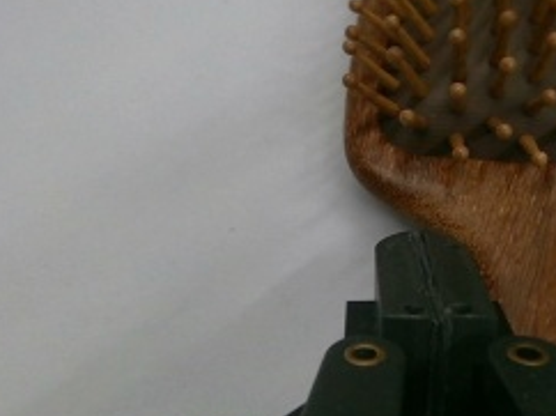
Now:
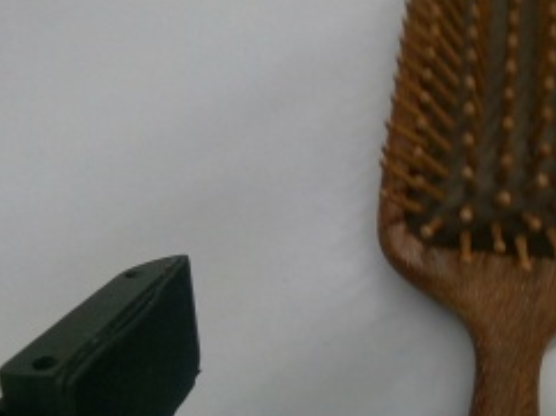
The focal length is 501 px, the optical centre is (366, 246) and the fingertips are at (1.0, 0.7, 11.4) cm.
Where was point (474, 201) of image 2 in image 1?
[464, 87]
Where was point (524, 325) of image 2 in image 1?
[540, 244]
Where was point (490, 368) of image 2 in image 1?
[499, 299]
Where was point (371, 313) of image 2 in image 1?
[337, 258]
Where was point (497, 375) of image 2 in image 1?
[508, 309]
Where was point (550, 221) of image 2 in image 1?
out of view
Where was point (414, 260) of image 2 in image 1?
[392, 173]
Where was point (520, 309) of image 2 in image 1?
[532, 225]
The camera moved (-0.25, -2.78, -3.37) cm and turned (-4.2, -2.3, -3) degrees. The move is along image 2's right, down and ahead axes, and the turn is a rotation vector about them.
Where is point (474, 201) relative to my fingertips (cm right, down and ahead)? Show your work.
In image 1: (464, 87)
Lens distortion: small
Without the rotation = (464, 87) rotated by (4.2, 2.3, 3) degrees = (497, 50)
Shift in y = 50 - 201 = -151 px
Pixels from centre = 50 - 246 = -196 px
Depth = (focal length * move down - pixels from centre * move ahead) / shift = (501 * (-2.78) - (-196) * (-3.37)) / (-151) = (-1392.78 - 660.52) / (-151) = -2053.3 / (-151) = 13.6 cm
Right of the camera = (x - centre x) * depth / focal length = (474 - 366) * 13.6 / 501 = 2.9 cm
Down from the camera = (y - centre y) * depth / focal length = (201 - 246) * 13.6 / 501 = -1.2 cm
Offset = (right, down, depth) - fingertips = (2.9, -1.2, 13.6) - (1.0, 0.7, 11.4) = (1.9, -1.9, 2.2) cm
Would closing now pinch that exact spot? no
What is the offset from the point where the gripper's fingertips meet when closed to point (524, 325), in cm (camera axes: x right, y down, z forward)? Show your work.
In image 1: (540, 244)
Lens distortion: small
Without the rotation = (540, 244) rotated by (4.2, 2.3, 3) degrees = (564, 217)
Shift in y = 217 - 325 = -108 px
Pixels from centre = 217 - 246 = -29 px
Depth = (focal length * move down - pixels from centre * move ahead) / shift = (501 * (-2.78) - (-29) * (-3.37)) / (-108) = (-1392.78 - 97.73) / (-108) = -1490.51 / (-108) = 13.8 cm
Right of the camera = (x - centre x) * depth / focal length = (524 - 366) * 13.8 / 501 = 4.4 cm
Down from the camera = (y - centre y) * depth / focal length = (325 - 246) * 13.8 / 501 = 2.2 cm
Offset = (right, down, depth) - fingertips = (4.4, 2.2, 13.8) - (1.0, 0.7, 11.4) = (3.4, 1.5, 2.4) cm
Would closing now pinch that exact spot? no
